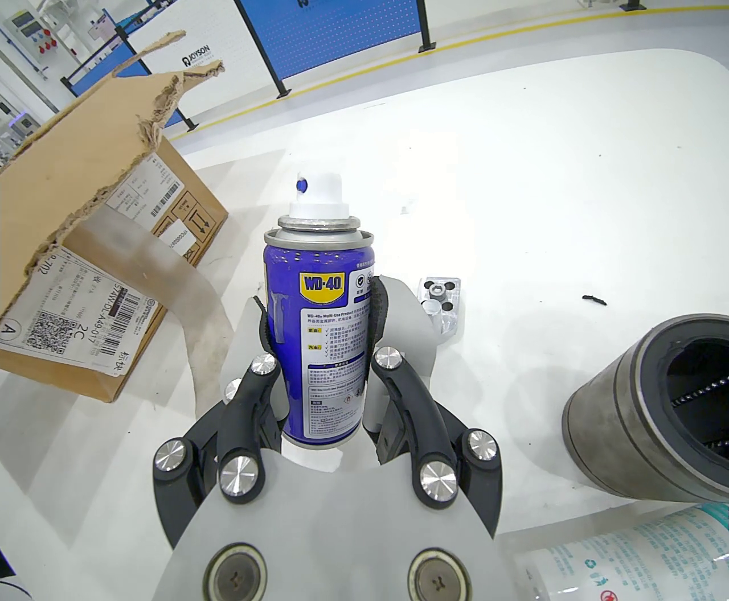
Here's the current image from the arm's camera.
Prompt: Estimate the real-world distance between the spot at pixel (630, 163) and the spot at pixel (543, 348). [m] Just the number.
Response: 0.167

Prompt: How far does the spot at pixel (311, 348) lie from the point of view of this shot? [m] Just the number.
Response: 0.089

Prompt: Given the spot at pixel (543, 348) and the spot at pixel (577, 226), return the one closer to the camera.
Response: spot at pixel (543, 348)

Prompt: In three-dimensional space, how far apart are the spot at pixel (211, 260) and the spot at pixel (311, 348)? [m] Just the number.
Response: 0.255

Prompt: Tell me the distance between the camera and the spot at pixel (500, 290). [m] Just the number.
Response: 0.170

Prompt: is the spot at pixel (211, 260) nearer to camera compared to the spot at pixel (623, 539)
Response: No.

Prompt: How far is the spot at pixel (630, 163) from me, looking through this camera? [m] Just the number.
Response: 0.183

